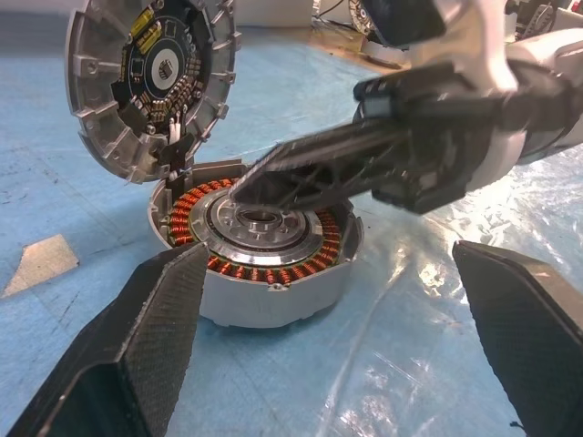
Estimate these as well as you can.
How far does the camera sit from the squat silver-grey copper-wound motor housing seen at (256, 249) in centimetres? 14.8 cm
camera to the spot at (167, 288) distance pls
(in centimetres) 7.4 cm
Estimate how far from the lens the upright ribbed lid seen at (149, 76) is. (in centimetres) 13.2 cm
i need the depth for the spot at (199, 190)
(in centimetres) 17.2 cm
Which one is more distant from the lens: the spot at (546, 362) or the spot at (444, 286)? The spot at (444, 286)
Give me the depth of the spot at (309, 250). (in centimetres) 15.3 cm
Estimate the distance from the camera to the spot at (8, 200). (in centimetres) 19.5 cm
what depth is the spot at (124, 251) at
(in centimetres) 17.9 cm
